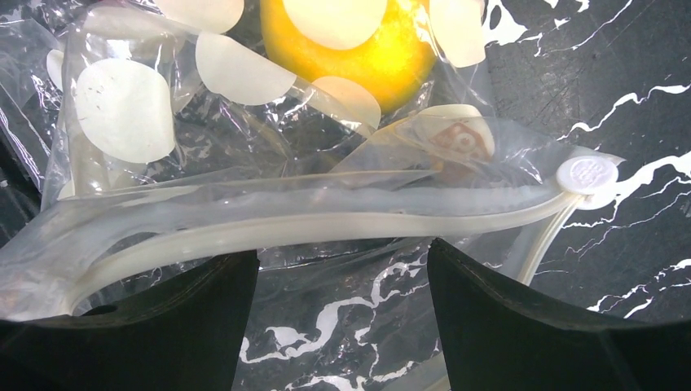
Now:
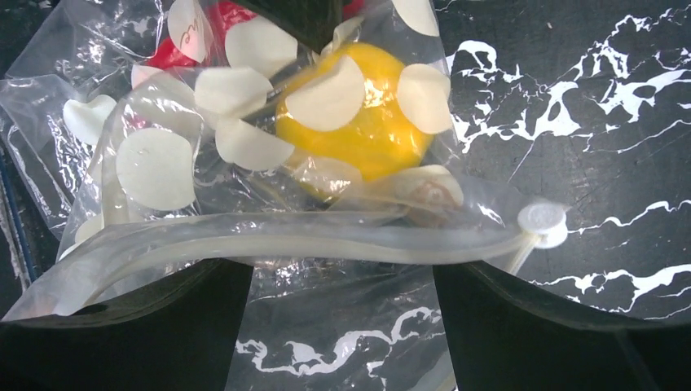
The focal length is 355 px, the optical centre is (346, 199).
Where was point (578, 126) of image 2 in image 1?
[524, 29]
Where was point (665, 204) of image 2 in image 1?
[633, 96]
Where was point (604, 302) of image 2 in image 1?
[586, 216]
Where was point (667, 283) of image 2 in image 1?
[648, 181]
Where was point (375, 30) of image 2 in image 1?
out of view
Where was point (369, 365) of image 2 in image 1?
[357, 333]
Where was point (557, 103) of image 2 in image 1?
[497, 6]
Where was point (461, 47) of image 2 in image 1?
out of view
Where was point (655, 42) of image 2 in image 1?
out of view
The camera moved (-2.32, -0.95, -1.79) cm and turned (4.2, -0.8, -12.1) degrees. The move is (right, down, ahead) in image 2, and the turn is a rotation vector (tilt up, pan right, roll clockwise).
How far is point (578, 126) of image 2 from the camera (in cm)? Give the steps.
Match in image 1: (524, 29)
Lens distortion: small
Without the rotation = (524, 29) rotated by (-4.2, 0.8, 12.1) degrees = (554, 99)
Disparity in y = 99 - 126 = -27 px
Pixels from centre = 99 - 199 = -100 px
Depth = (focal length * move down - pixels from centre * move ahead) / disparity = (355 * (-0.95) - (-100) * (-1.79)) / (-27) = (-337.25 - 179) / (-27) = -516.25 / (-27) = 19.1 cm
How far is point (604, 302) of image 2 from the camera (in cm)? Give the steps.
Match in image 1: (586, 216)
Lens distortion: small
Without the rotation = (586, 216) rotated by (-4.2, 0.8, 12.1) degrees = (584, 294)
Disparity in x = 584 - 604 = -20 px
Pixels from centre = 584 - 346 = 238 px
Depth = (focal length * move right - pixels from centre * move ahead) / disparity = (355 * (-2.32) - 238 * (-1.79)) / (-20) = (-823.6 - (-426.02)) / (-20) = -397.58 / (-20) = 19.9 cm
